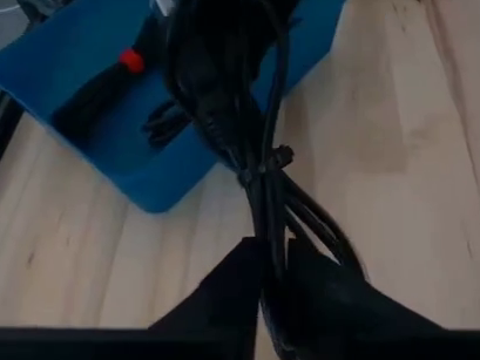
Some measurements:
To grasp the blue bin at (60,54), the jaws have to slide left.
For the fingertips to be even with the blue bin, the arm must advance 10.1in.
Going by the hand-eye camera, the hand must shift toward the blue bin up.
